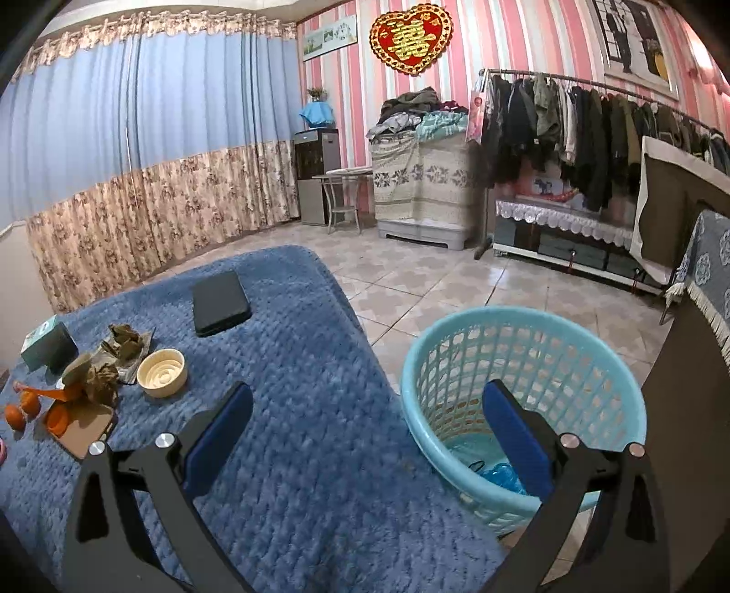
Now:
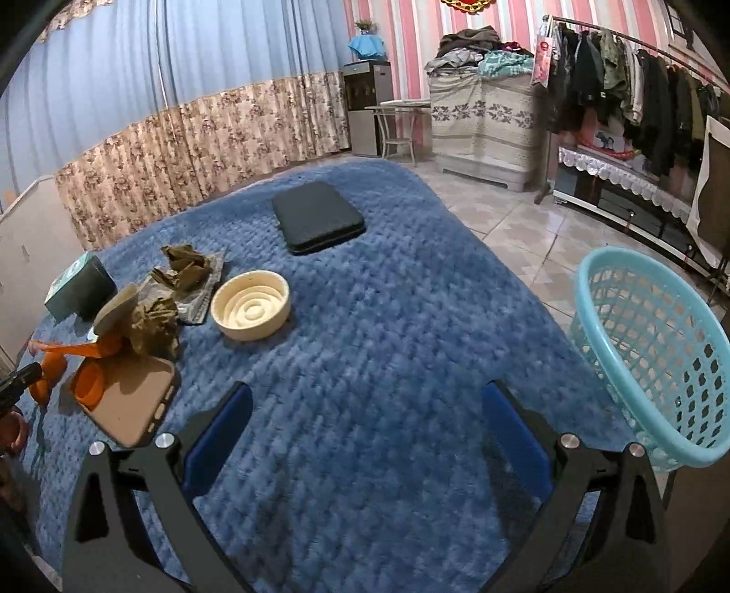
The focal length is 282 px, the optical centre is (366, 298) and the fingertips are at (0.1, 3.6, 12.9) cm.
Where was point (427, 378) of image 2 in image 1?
[253, 427]
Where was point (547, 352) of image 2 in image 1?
[355, 412]
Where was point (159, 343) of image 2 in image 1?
[105, 395]
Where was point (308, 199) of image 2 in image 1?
[216, 288]
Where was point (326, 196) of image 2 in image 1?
[230, 285]
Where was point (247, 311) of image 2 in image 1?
[161, 377]
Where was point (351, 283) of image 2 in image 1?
[227, 360]
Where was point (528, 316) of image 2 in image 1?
[350, 384]
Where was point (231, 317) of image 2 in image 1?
[151, 380]
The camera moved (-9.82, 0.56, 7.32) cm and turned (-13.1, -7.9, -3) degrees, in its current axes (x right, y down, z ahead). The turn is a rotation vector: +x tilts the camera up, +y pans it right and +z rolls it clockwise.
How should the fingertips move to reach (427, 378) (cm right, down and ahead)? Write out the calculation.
In image 1: (253, 427)
Lens distortion: too large to triangulate
Estimated depth: about 15.1 cm
Right of the camera: about 3.4 cm
Down from the camera: about 4.5 cm
Offset = (right, down, depth) - fingertips = (3.4, 4.5, 15.1) - (0.1, 3.6, 12.9) = (3.3, 0.9, 2.2) cm
Between the fingers? no
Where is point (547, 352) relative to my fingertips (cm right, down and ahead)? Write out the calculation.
In image 1: (355, 412)
Lens distortion: too large to triangulate
Estimated depth: about 15.1 cm
Right of the camera: about 11.6 cm
Down from the camera: about 3.4 cm
Offset = (right, down, depth) - fingertips = (11.6, 3.4, 15.1) - (0.1, 3.6, 12.9) = (11.5, -0.2, 2.2) cm
Between the fingers? no
